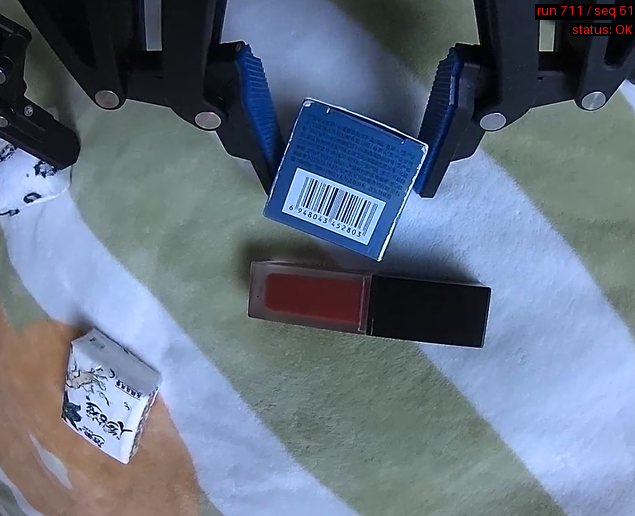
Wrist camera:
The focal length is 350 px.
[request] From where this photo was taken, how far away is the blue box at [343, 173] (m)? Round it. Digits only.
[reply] 0.09
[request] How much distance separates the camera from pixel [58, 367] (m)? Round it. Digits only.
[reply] 0.16
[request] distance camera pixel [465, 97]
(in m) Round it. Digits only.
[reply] 0.07
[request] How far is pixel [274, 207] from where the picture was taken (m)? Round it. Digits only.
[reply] 0.10
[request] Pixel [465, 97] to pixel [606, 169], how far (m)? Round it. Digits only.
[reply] 0.09
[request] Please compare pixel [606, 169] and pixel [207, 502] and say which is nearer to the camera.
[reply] pixel [606, 169]
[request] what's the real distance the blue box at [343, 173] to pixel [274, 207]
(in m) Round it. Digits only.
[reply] 0.02
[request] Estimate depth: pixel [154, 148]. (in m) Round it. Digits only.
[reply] 0.13
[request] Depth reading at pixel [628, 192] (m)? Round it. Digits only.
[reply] 0.10
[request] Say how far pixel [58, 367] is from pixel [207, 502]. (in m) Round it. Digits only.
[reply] 0.11
